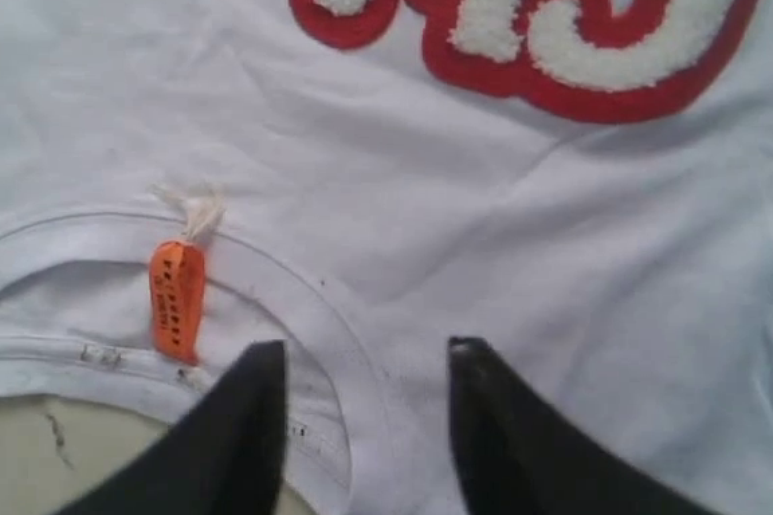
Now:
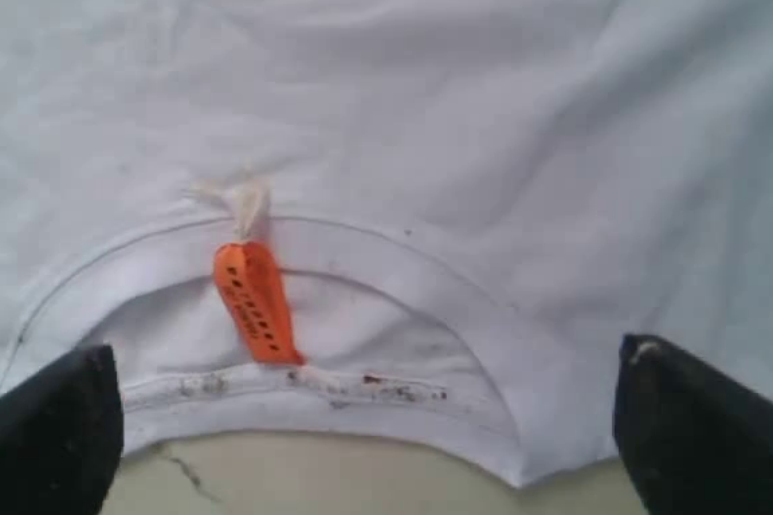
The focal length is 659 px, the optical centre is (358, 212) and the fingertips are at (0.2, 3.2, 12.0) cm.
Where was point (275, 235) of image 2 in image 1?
[214, 248]
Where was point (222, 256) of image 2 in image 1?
[163, 250]
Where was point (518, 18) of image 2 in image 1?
[463, 145]
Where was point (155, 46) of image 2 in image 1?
[177, 66]
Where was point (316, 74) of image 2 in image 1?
[296, 132]
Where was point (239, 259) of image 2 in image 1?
[177, 257]
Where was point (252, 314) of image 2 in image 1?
[170, 307]
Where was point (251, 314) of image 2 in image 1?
[168, 307]
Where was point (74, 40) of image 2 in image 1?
[113, 40]
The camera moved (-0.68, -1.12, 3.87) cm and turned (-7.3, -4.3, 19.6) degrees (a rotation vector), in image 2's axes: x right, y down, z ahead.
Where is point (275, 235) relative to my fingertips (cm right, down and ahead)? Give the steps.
Same point in image 1: (214, 248)
Lens distortion: small
With the camera's turn undone = (214, 248) rotated by (7.3, 4.3, -19.6) degrees = (270, 203)
Parallax in y = 203 − 235 = -32 px
Pixels from centre = 203 − 212 = -9 px
Depth = (focal length × move down − pixels from centre × move ahead) ÷ parallax = (659 × (-1.12) − (-9) × 3.87) ÷ (-32) = (-738.08 − (-34.83)) ÷ (-32) = -703.25 ÷ (-32) = 22.0 cm
Right of the camera = (x − centre x) × depth ÷ focal length = (275 − 358) × 22.0 ÷ 659 = -2.8 cm
Down from the camera = (y − centre y) × depth ÷ focal length = (235 − 212) × 22.0 ÷ 659 = 0.8 cm
From the fingertips = (right, down, depth) − fingertips = (-2.8, 0.8, 22.0) − (0.2, 3.2, 12.0) = (-3.0, -2.4, 10.0) cm
Between the fingers? no
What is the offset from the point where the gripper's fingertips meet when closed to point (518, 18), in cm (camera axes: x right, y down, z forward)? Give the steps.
Same point in image 1: (463, 145)
Lens distortion: small
With the camera's turn undone = (463, 145) rotated by (7.3, 4.3, -19.6) degrees = (472, 17)
Parallax in x = 472 − 518 = -46 px
Pixels from centre = 472 − 358 = 114 px
Depth = (focal length × move right − pixels from centre × move ahead) ÷ parallax = (659 × (-0.68) − 114 × 3.87) ÷ (-46) = (-448.12 − 441.18) ÷ (-46) = -889.3 ÷ (-46) = 19.3 cm
Right of the camera = (x − centre x) × depth ÷ focal length = (518 − 358) × 19.3 ÷ 659 = 4.7 cm
Down from the camera = (y − centre y) × depth ÷ focal length = (18 − 212) × 19.3 ÷ 659 = -5.7 cm
From the fingertips = (right, down, depth) − fingertips = (4.7, -5.7, 19.3) − (0.2, 3.2, 12.0) = (4.5, -8.9, 7.3) cm
Between the fingers? no
